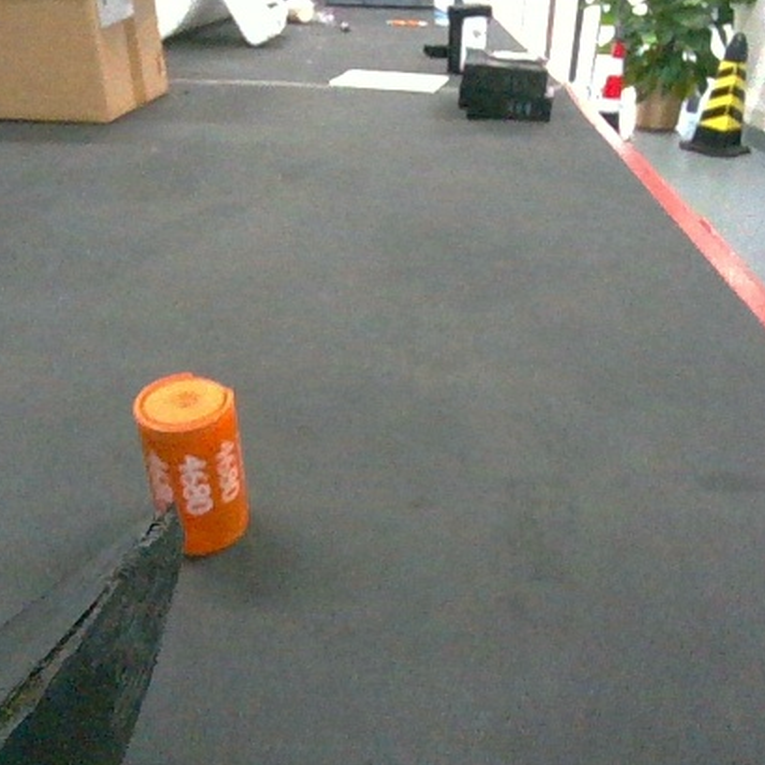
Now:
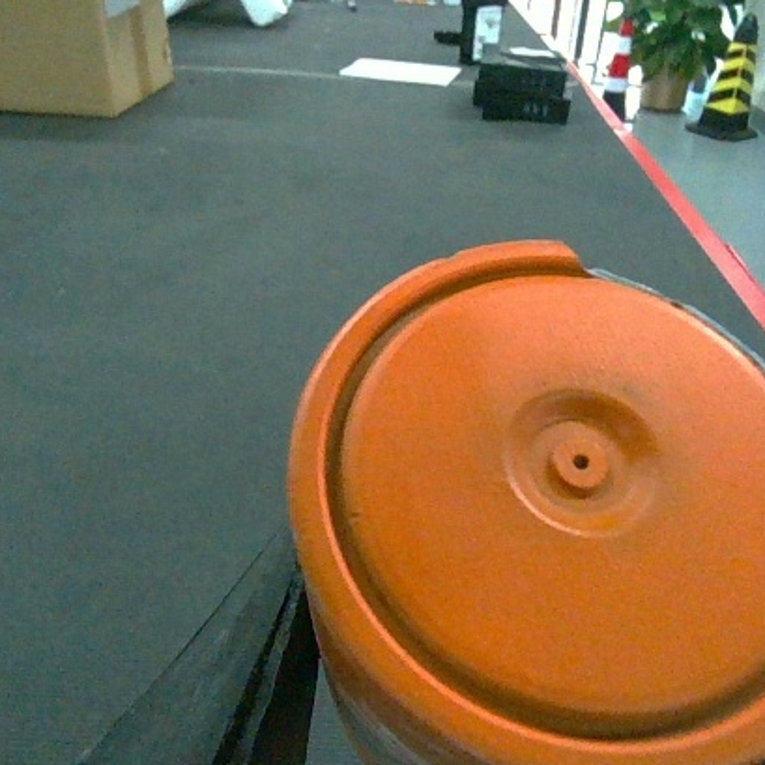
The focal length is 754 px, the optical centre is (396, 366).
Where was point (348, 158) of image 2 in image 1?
[335, 153]
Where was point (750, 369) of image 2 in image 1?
moved
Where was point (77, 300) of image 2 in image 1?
[65, 274]
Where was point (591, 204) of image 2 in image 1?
[571, 188]
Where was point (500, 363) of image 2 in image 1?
moved
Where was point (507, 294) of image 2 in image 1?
moved
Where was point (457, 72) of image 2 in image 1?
[444, 80]
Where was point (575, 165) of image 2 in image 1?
[556, 156]
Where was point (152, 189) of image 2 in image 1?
[142, 182]
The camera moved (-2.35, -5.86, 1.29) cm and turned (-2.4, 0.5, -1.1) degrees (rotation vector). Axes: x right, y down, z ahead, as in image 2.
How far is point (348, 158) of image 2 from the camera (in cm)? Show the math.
In image 1: (335, 153)
Lens distortion: small
With the camera's turn undone = (335, 153) rotated by (2.4, -0.5, 1.1) degrees = (332, 117)
Parallax in y = 117 - 158 = -41 px
Pixels from centre = 117 - 366 = -249 px
Depth = (focal length * move down - pixels from centre * move ahead) / parallax = (754 * (-5.86) - (-249) * 1.29) / (-41) = (-4418.44 - (-321.21)) / (-41) = -4097.23 / (-41) = 99.9 cm
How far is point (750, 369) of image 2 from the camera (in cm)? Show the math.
In image 1: it moved, so can't triangulate
Depth ~ 6.7 cm
